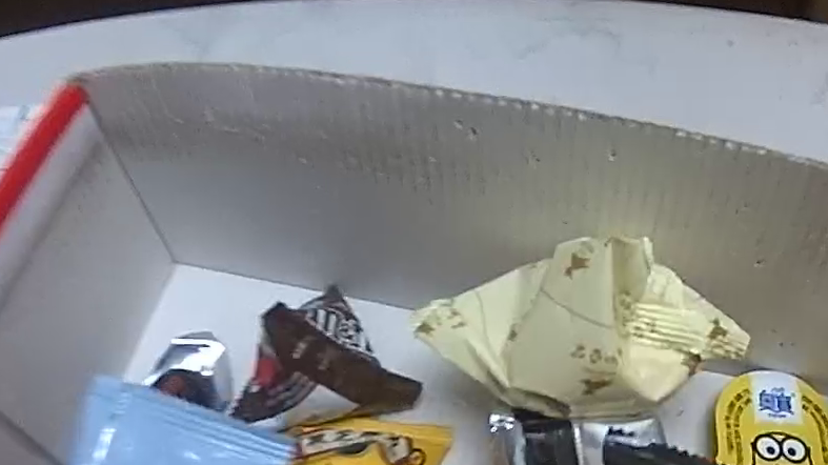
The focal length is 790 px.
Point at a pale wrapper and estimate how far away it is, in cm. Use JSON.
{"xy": [592, 329], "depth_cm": 19.0}
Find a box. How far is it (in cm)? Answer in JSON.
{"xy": [160, 202], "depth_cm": 28.5}
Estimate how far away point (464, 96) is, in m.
0.200
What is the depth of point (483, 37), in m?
0.372
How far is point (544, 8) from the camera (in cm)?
37.9
